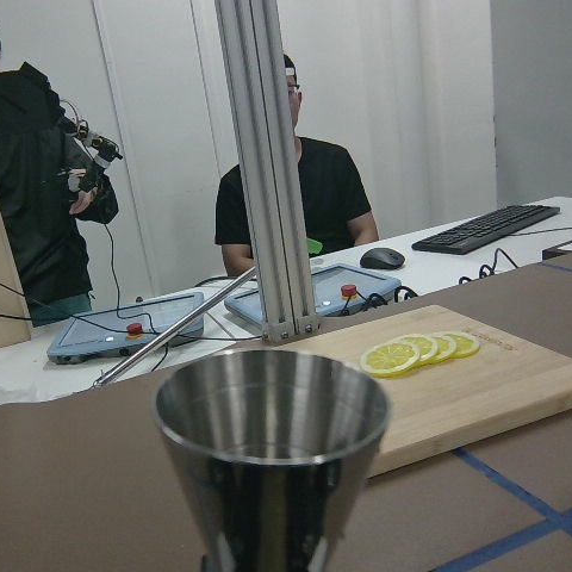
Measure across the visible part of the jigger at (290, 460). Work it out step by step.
Physical size ≈ 6.0 cm
Opposite edges: (172, 460), (371, 460)
Apparent size = 371 - 172 = 199 px
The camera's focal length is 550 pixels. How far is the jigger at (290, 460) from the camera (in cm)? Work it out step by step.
Depth = focal length * physical size / apparent size = 550 * 6.0 / 199 = 16.6 cm
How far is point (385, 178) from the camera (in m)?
2.843
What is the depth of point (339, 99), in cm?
272.5
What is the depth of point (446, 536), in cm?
34.4
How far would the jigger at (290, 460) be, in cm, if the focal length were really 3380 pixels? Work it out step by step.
Depth = focal length * physical size / apparent size = 3380 * 6.0 / 199 = 101.9 cm
